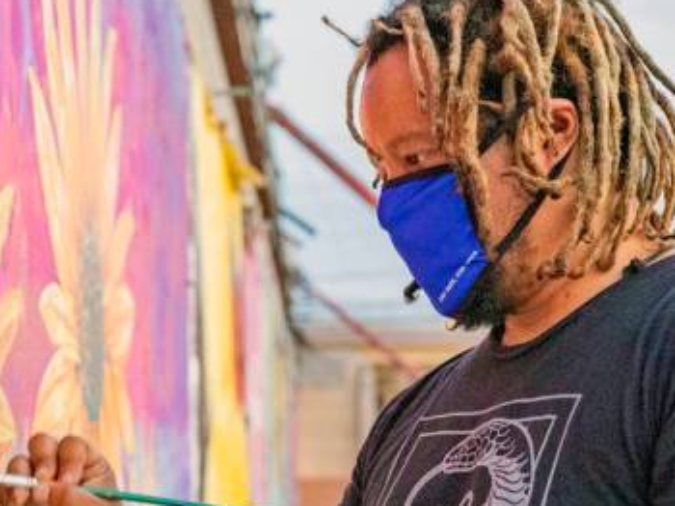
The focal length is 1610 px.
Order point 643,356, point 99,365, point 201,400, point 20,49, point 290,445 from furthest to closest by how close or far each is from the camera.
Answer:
point 290,445 → point 201,400 → point 99,365 → point 20,49 → point 643,356

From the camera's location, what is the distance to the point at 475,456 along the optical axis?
1874 mm

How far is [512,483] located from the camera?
5.89 feet

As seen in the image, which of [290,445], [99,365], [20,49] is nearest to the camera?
[20,49]

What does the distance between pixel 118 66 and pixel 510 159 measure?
1827 millimetres

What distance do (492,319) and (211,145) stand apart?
15.0ft

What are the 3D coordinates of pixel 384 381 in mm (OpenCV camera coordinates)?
(1135, 3103, 39233)

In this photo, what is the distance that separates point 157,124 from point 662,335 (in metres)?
2.81

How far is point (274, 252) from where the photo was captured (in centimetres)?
1234

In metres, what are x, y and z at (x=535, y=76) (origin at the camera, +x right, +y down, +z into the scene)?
(0.22, -0.20, 1.90)

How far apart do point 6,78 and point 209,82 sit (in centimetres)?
425

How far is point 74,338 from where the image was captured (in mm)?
2859

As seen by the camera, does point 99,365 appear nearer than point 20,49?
No

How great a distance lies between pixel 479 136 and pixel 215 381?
4.78 metres

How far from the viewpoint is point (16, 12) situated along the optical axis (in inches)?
93.4

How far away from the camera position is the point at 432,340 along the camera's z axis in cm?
4264

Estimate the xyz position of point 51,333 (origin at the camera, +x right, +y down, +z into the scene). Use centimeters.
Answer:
(-47, 13, 261)

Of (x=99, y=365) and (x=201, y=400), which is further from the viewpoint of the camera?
(x=201, y=400)

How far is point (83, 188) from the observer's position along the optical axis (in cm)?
299

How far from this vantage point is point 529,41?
1.90 metres

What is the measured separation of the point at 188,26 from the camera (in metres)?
5.59

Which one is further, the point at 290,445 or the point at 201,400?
the point at 290,445

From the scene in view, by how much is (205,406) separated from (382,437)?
3.91 metres
